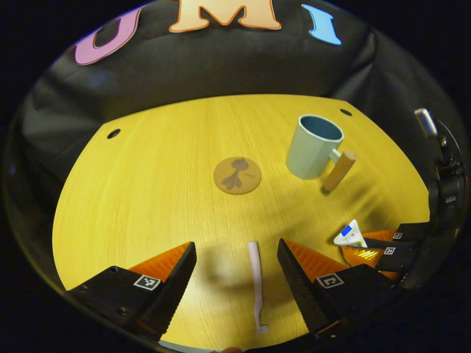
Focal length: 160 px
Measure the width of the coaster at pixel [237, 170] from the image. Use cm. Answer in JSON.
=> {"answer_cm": 8.3}
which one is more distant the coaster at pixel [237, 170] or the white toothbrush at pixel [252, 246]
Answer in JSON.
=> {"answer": "coaster"}
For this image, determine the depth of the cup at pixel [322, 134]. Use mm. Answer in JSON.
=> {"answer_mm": 246}
